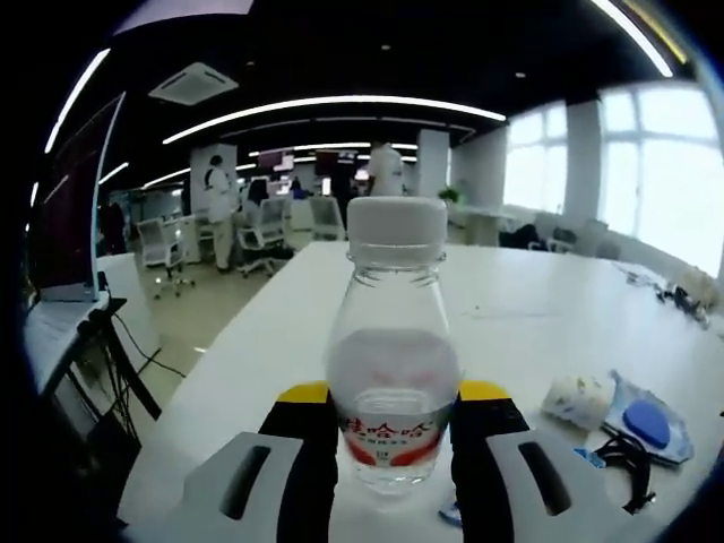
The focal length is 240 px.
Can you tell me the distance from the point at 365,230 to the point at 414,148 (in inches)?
239.41

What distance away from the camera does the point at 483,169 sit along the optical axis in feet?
15.701

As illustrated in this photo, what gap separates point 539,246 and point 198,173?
20.484 ft

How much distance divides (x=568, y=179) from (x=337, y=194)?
2969mm

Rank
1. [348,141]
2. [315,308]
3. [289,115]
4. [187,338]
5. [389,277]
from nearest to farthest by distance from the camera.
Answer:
[389,277], [315,308], [187,338], [289,115], [348,141]

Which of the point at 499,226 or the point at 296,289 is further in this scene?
the point at 499,226

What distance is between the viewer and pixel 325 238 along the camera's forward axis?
2.324 meters

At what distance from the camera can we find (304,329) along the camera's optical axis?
1.251 ft

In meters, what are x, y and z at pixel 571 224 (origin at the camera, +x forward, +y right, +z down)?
(2.392, 2.421, -0.703)

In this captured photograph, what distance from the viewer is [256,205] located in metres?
2.496

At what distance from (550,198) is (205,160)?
6.627 metres

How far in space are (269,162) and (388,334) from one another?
350.2 cm

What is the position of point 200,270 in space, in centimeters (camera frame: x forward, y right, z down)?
(276.8, -273.6, -11.1)

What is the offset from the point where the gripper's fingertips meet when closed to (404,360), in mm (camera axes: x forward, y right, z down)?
(-52, 8, -25)

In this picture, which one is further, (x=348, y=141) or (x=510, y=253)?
(x=348, y=141)

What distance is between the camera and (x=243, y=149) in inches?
173.91

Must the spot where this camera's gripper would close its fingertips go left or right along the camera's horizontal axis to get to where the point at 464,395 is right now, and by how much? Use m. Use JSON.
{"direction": "right", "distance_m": 0.033}

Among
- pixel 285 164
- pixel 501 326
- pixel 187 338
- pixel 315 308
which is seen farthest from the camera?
pixel 285 164

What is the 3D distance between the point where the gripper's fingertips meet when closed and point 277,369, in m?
0.226

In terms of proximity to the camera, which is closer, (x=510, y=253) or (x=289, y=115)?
(x=510, y=253)

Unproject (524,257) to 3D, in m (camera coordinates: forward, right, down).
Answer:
(0.897, 0.584, -0.089)

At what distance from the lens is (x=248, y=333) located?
13.88 inches

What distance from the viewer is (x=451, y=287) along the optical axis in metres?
0.572

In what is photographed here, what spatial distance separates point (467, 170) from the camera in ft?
18.674

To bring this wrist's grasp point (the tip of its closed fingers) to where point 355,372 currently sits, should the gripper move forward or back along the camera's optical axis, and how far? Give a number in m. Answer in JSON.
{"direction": "back", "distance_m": 0.051}

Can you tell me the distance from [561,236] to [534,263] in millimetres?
1905

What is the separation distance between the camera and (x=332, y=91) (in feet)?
10.229
